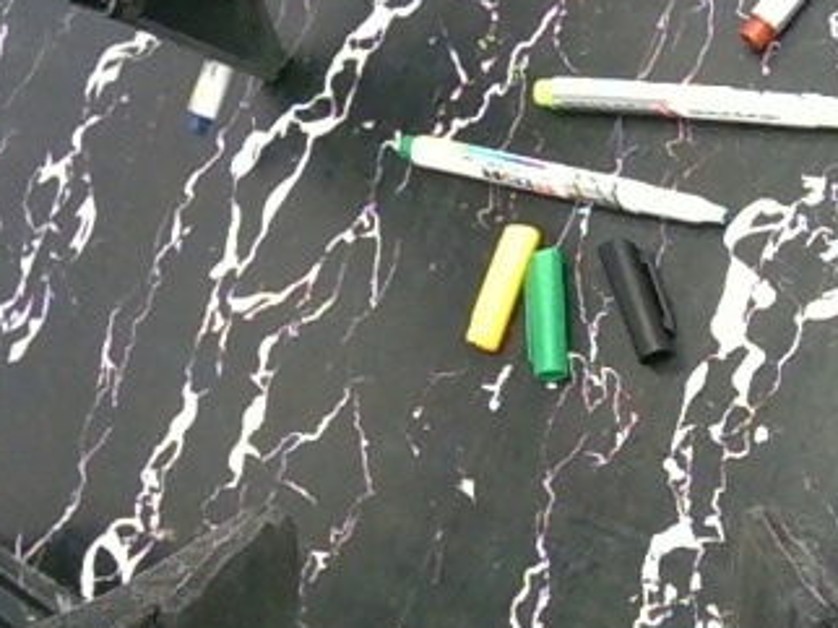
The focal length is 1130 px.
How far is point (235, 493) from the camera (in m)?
0.41
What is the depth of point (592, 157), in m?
0.38
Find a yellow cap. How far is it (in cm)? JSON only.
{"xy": [506, 269], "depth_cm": 37.2}
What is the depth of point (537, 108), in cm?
39.7
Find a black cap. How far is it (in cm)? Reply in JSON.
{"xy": [638, 295], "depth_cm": 34.9}
